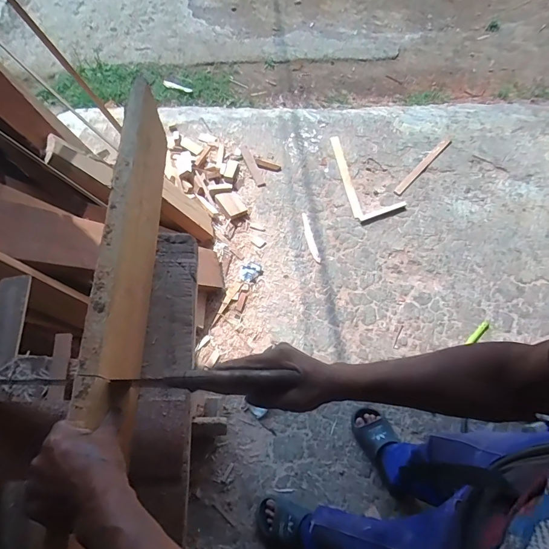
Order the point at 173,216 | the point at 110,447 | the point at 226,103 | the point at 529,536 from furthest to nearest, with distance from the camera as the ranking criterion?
the point at 226,103 → the point at 173,216 → the point at 110,447 → the point at 529,536

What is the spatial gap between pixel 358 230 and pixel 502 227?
0.65 m

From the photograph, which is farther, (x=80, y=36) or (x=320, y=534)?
(x=80, y=36)

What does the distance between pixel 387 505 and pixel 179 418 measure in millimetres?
919

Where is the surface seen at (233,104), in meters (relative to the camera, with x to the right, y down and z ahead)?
(-0.214, -0.893, 1.944)

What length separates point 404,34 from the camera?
7.707 feet

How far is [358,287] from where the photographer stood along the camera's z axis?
4.854 ft

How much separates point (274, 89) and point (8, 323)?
1.79m

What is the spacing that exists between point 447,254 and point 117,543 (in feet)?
5.09

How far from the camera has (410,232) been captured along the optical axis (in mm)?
1595

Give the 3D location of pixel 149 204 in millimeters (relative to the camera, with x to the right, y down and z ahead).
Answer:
(-217, -122, 643)

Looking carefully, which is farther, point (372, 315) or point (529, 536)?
point (372, 315)

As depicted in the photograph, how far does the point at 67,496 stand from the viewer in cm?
37.2

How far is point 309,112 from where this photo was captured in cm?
190.0

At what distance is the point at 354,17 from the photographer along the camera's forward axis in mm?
2373

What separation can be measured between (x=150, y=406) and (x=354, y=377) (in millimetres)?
337

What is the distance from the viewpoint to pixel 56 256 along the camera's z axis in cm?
90.8

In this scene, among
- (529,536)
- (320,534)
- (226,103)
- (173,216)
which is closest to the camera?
(529,536)

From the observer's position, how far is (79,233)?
3.248ft

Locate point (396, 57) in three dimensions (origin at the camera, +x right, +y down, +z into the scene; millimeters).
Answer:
(721, -1283, 2192)

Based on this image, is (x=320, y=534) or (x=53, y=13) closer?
(x=320, y=534)

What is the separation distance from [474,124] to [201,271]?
158.3cm

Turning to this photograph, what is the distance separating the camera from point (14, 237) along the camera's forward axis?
2.754ft
